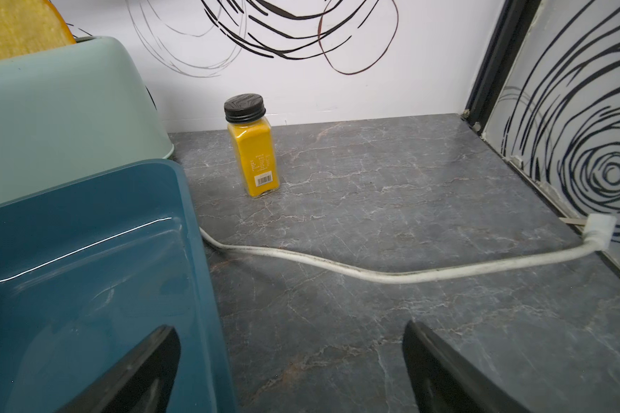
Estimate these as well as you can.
Compute the lateral displacement of the teal bin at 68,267 from the center of the fingertips. Measure in centimetres. Use signs: + is left.

+23.3

What planar nudge makes the fingers point straight at the yellow spice jar, in centimetres? Count left and down as positive.

+4.3, -1.6

How far should the end effector advance along its axis to be level with the teal bin, in centimetres?

12.7

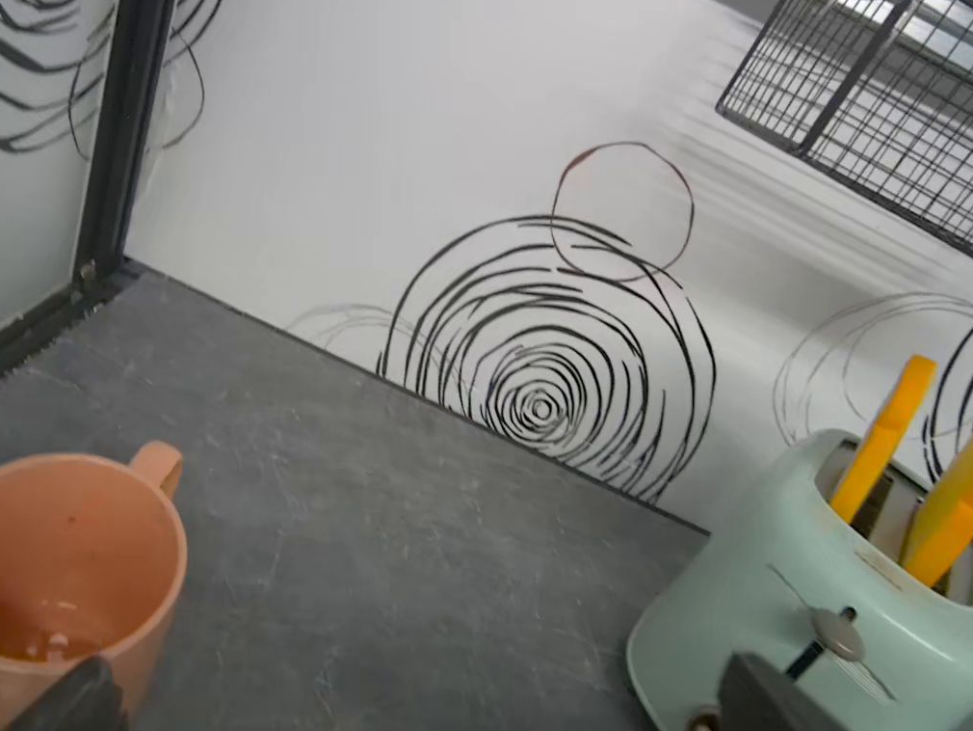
Compute the lateral displacement of the orange mug at 47,592 from the center of the fingertips. Measure in centimetres. Positive means left.

+16.3

How far should the end effector advance along its axis to be level with the orange mug at 47,592, in centimetres?

13.8

